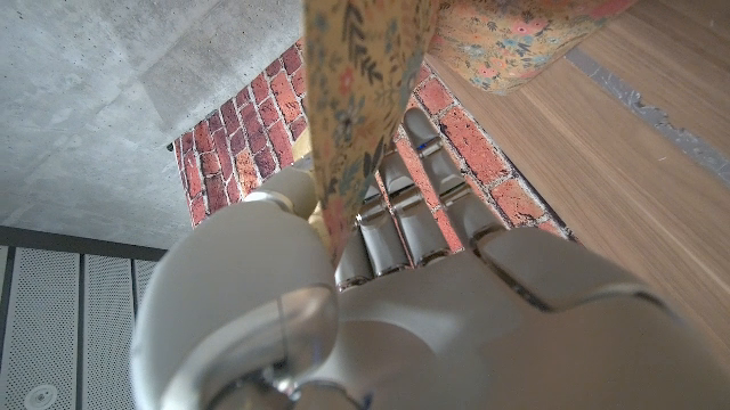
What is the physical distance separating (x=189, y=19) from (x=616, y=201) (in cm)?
105.8

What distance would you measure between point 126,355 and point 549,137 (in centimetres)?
160.1

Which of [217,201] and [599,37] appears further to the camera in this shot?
[217,201]

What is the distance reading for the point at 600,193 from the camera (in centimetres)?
34.1

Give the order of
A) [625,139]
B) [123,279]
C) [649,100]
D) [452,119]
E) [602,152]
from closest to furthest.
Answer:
[649,100], [625,139], [602,152], [452,119], [123,279]

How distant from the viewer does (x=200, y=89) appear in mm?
909

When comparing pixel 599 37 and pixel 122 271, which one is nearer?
pixel 599 37

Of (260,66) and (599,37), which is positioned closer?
(599,37)

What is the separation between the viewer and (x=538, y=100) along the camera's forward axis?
35.5 centimetres

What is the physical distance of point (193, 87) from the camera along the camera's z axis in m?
0.892

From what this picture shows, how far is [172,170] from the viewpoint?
3.647ft

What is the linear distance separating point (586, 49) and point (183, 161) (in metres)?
1.075

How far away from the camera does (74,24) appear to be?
2.151 feet

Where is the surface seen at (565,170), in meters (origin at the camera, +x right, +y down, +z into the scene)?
(0.311, -0.057, 0.384)

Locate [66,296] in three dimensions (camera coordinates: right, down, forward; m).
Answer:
(-1.178, 0.317, 1.025)

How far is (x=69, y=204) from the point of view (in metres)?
1.024

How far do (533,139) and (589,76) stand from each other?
152 millimetres

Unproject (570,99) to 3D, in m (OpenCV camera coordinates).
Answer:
(0.255, -0.123, 0.306)

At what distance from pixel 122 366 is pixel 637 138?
1.632 metres

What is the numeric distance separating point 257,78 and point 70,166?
744 millimetres

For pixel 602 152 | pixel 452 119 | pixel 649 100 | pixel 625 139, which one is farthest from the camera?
pixel 452 119

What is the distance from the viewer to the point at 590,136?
12.12 inches

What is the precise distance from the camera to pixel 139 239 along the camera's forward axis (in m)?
1.347
